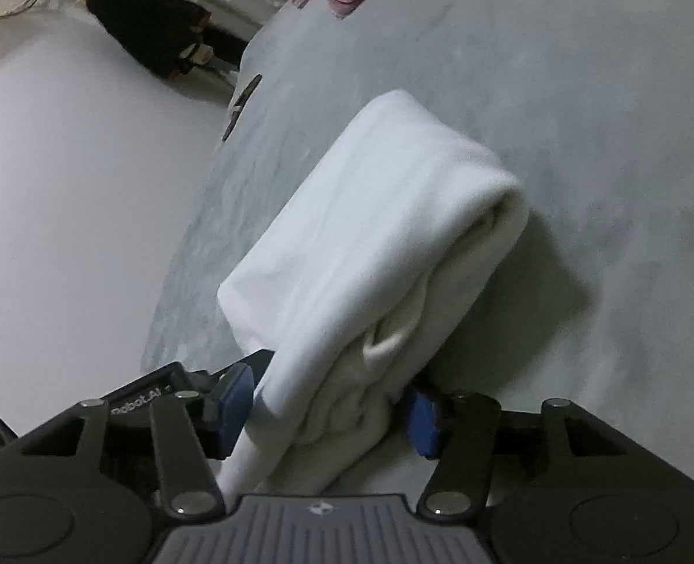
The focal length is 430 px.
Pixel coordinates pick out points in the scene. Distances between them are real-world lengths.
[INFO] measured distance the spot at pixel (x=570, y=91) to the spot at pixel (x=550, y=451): 14.3 cm
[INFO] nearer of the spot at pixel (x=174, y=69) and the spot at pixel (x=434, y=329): The spot at pixel (x=434, y=329)
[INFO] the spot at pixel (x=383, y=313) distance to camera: 11.3 cm
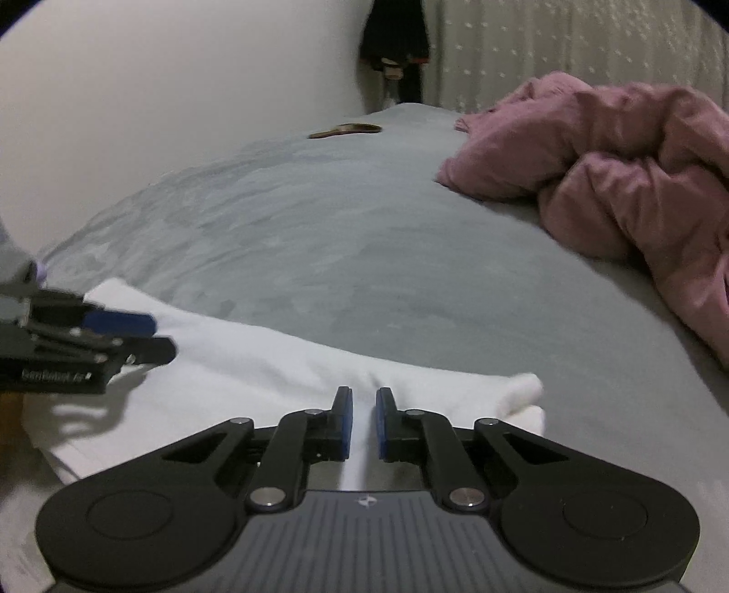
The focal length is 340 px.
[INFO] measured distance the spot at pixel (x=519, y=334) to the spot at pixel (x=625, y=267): 20.5 cm
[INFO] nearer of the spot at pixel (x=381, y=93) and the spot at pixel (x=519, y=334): The spot at pixel (x=519, y=334)
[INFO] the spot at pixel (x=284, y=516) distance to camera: 5.0 cm
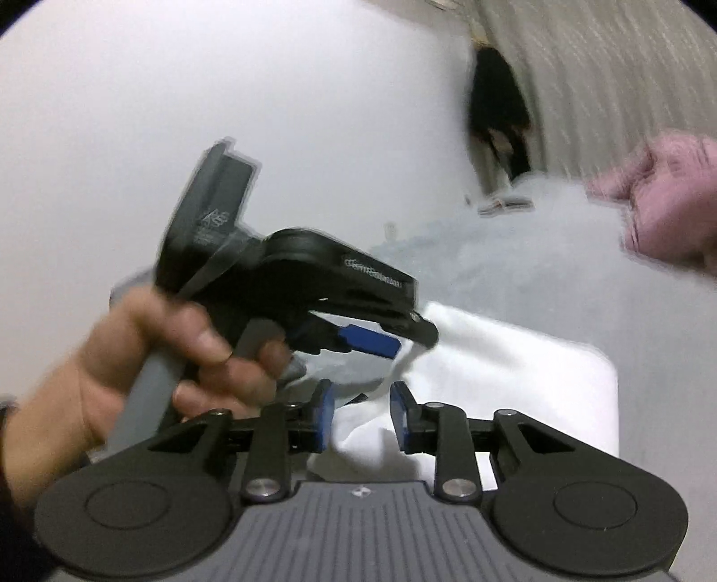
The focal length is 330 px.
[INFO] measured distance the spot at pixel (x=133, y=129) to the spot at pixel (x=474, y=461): 110.8 cm
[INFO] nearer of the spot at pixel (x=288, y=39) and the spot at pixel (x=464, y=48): The spot at pixel (x=288, y=39)
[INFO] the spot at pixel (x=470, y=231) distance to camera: 81.4 cm
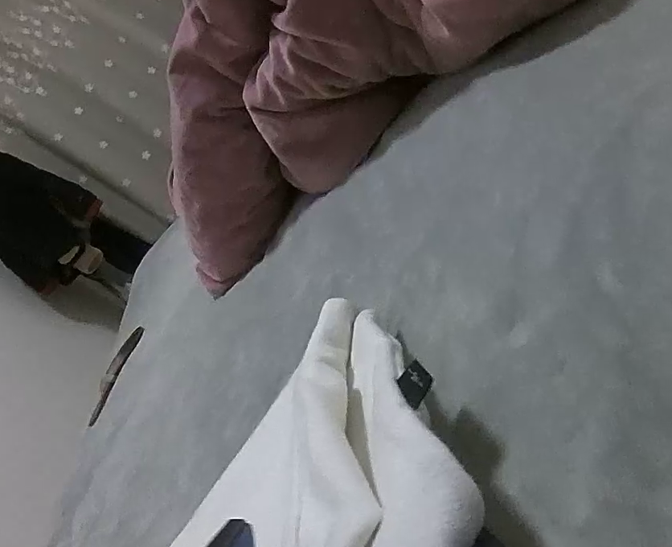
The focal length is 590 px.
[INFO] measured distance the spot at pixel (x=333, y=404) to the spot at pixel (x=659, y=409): 9.8 cm
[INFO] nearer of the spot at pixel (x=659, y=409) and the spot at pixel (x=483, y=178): The spot at pixel (x=659, y=409)
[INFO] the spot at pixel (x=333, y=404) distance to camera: 18.3 cm
